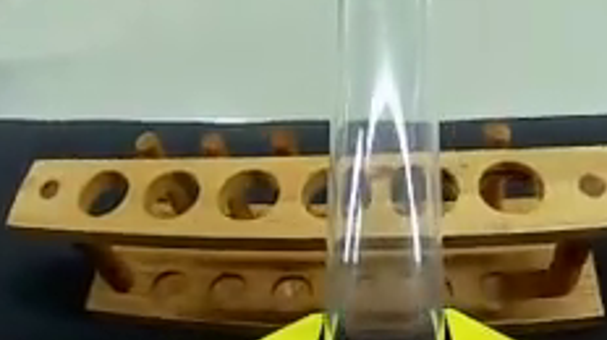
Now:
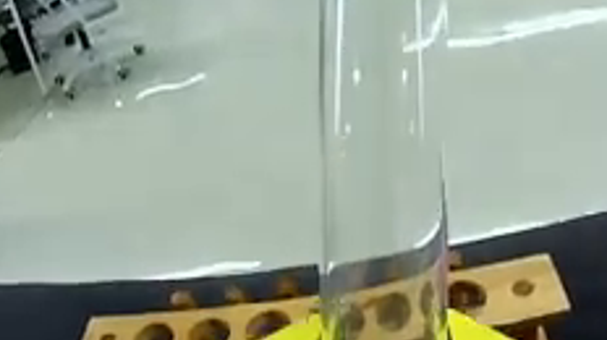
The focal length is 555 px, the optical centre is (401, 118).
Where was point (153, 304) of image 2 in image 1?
[120, 149]
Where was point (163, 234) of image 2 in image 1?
[167, 85]
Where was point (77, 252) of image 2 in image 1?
[77, 99]
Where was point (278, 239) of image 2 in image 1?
[289, 91]
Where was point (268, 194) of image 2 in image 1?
[280, 54]
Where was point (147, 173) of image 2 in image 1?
[159, 23]
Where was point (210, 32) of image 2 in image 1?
out of view
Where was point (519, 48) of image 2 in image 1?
out of view
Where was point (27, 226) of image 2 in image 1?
[30, 70]
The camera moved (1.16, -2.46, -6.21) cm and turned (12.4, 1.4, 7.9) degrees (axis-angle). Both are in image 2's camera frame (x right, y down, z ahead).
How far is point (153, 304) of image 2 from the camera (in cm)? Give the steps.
In image 1: (120, 149)
Lens distortion: too large to triangulate
Estimated depth ≈ 35.3 cm
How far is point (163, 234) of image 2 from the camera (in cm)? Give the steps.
In image 1: (167, 85)
Lens distortion: too large to triangulate
Estimated depth ≈ 163.7 cm
